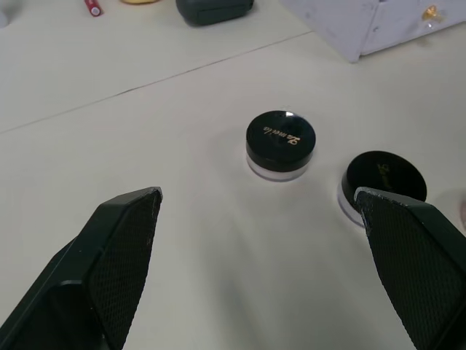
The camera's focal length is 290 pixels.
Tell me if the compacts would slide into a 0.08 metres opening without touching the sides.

Yes.

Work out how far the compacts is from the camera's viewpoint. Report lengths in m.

0.217

